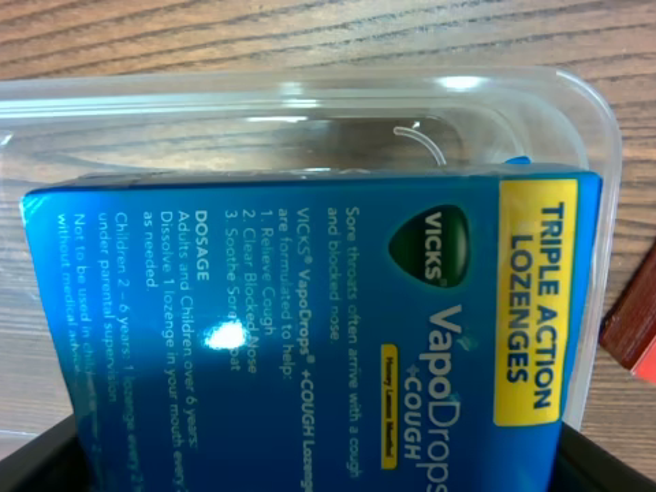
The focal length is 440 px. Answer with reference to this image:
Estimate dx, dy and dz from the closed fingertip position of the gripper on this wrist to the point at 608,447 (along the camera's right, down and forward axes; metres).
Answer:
(0.140, 0.064, 0.124)

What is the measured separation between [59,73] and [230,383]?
0.195m

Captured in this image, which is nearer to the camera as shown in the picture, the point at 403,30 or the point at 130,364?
the point at 130,364

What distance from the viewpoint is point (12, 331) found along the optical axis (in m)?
0.239

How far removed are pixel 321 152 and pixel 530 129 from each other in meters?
0.085

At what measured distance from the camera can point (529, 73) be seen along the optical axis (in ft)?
0.571

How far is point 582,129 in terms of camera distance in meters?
0.178

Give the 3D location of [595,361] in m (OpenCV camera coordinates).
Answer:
(0.122, 0.053, 0.207)

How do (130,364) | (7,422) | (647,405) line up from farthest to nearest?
(7,422), (647,405), (130,364)

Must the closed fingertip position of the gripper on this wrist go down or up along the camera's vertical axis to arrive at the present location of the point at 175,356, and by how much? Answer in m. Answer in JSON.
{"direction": "up", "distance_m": 0.019}

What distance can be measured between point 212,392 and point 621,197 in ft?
0.615

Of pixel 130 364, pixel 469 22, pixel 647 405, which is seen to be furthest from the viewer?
pixel 647 405

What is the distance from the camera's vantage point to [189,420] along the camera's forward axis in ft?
0.208

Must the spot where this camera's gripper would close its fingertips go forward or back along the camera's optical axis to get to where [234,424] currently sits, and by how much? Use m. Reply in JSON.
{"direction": "back", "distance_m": 0.032}

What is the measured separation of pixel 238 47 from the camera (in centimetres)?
18.2

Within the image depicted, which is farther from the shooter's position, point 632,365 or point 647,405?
point 647,405

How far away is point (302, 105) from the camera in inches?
7.34

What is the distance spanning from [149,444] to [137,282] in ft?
0.081

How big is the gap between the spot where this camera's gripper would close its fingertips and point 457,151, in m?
0.130

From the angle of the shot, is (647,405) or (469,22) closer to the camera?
(469,22)

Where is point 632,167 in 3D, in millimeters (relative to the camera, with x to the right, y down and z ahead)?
(122, -31, 181)

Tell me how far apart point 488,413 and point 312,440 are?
0.081ft

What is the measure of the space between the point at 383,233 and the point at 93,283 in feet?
0.132

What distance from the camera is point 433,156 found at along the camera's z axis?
0.187 m

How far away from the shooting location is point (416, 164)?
0.620ft

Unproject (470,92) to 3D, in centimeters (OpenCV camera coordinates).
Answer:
(5.7, -6.1, 17.8)

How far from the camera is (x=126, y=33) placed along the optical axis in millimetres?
185
